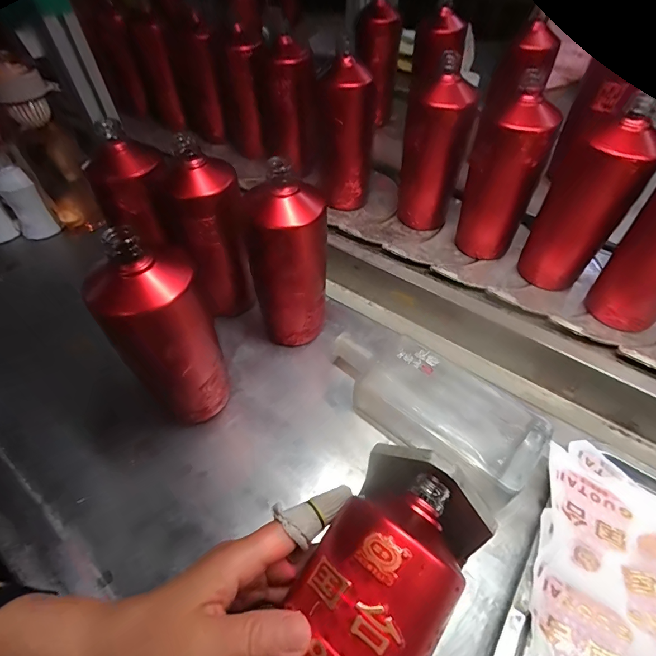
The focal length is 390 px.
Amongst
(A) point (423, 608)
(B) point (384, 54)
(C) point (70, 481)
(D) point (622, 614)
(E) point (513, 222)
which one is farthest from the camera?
(B) point (384, 54)

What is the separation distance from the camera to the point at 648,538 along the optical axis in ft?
1.107

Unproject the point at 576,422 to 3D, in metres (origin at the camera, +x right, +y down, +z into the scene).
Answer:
(0.287, 0.109, 0.450)

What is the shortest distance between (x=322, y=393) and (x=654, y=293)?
1.234ft

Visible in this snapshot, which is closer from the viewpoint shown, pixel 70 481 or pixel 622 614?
pixel 622 614

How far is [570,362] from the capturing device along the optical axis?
0.438 metres

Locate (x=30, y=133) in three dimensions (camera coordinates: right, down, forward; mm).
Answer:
(-451, -294, 591)

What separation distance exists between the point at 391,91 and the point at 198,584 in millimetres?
887

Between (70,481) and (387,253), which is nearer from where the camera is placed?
(70,481)

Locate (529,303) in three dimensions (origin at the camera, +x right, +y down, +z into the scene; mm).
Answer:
(252, -31, 487)

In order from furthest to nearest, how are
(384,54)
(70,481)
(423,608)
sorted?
(384,54) → (70,481) → (423,608)

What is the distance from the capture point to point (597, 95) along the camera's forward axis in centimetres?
55.9

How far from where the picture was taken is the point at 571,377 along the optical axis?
444 mm

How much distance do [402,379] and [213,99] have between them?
70.8 centimetres

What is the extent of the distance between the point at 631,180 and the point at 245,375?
17.81 inches

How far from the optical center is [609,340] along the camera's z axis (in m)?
0.444

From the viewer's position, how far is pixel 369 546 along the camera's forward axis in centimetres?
21.5

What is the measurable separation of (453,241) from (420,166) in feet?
0.398

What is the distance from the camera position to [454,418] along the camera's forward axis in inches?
14.57

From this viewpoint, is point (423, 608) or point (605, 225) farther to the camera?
point (605, 225)

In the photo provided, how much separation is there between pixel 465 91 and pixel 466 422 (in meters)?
0.392

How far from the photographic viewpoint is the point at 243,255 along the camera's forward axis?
1.477 ft

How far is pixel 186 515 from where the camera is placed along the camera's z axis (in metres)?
0.356
